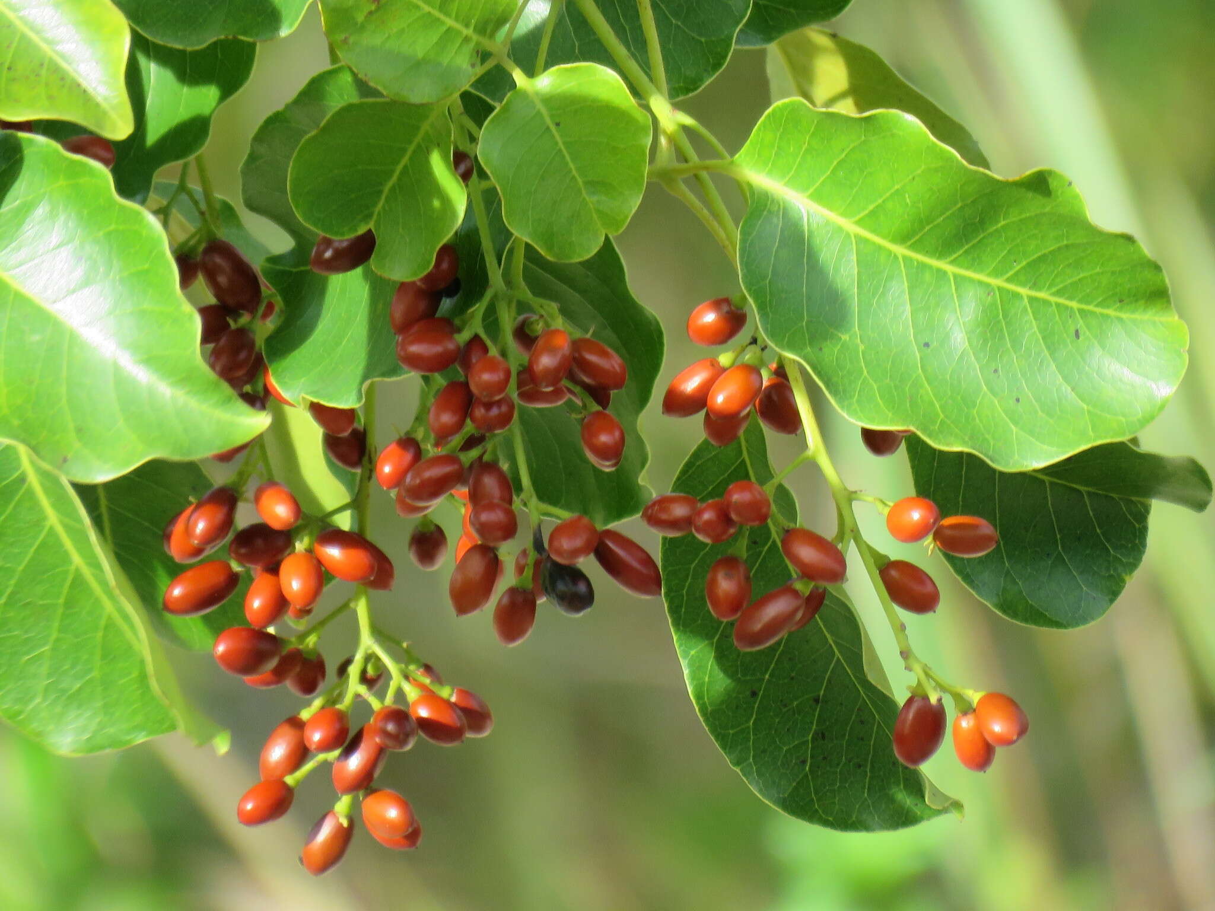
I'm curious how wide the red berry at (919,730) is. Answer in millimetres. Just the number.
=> 8
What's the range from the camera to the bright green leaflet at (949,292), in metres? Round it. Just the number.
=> 0.22
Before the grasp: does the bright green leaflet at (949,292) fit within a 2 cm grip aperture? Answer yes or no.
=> No.
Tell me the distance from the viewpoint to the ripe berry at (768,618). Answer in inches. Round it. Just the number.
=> 9
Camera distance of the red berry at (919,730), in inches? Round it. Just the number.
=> 9
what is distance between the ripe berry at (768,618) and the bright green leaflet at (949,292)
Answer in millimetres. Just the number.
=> 56
